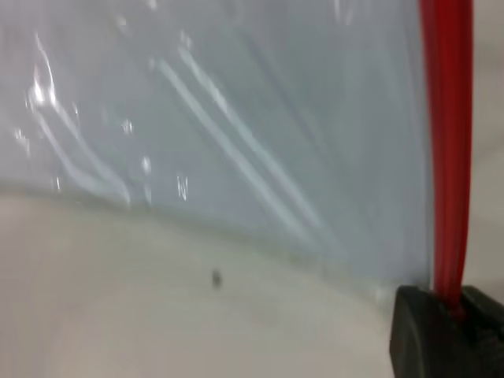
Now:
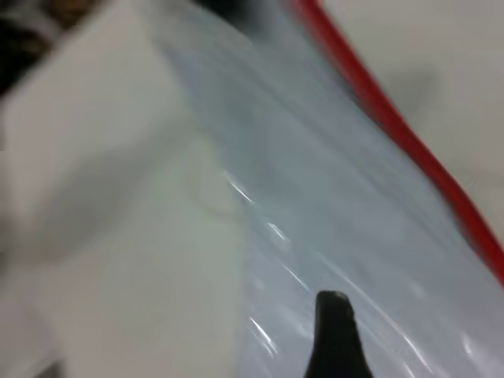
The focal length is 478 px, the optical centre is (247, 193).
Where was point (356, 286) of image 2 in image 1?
[183, 52]
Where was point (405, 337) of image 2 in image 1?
[248, 128]
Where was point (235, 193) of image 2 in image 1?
out of view
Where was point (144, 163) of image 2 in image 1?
out of view
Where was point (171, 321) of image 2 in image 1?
out of view
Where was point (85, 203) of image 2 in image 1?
out of view
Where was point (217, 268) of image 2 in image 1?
out of view
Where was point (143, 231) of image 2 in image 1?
out of view
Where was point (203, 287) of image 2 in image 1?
out of view
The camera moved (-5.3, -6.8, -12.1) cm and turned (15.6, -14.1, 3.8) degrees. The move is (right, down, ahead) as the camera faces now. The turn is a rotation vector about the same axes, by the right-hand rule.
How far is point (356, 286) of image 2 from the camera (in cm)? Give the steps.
In image 1: (183, 52)
Lens distortion: small
With the camera's turn undone = (183, 52) rotated by (-15.6, 14.1, -3.8) degrees = (297, 187)
Shift in y = 187 - 286 = -99 px
Pixels from centre = 187 - 193 = -6 px
Depth = (focal length × move down - pixels from centre × move ahead) / shift = (478 × (-6.8) - (-6) × (-12.1)) / (-99) = (-3250.4 - 72.6) / (-99) = -3323 / (-99) = 33.6 cm
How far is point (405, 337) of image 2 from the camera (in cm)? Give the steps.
In image 1: (248, 128)
Lens distortion: small
With the camera's turn undone = (248, 128) rotated by (-15.6, 14.1, -3.8) degrees = (369, 256)
Shift in y = 256 - 337 = -81 px
Pixels from centre = 256 - 193 = 63 px
Depth = (focal length × move down - pixels from centre × move ahead) / shift = (478 × (-6.8) - 63 × (-12.1)) / (-81) = (-3250.4 - (-762.3)) / (-81) = -2488.1 / (-81) = 30.7 cm
